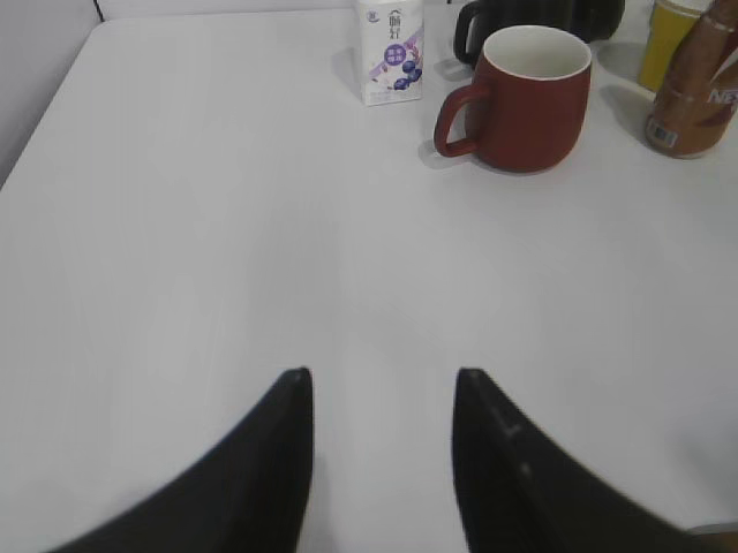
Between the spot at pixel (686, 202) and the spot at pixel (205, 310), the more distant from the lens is the spot at pixel (686, 202).
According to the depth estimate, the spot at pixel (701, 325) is 13.7 inches from the camera.
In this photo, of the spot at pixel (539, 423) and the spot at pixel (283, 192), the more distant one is the spot at pixel (283, 192).
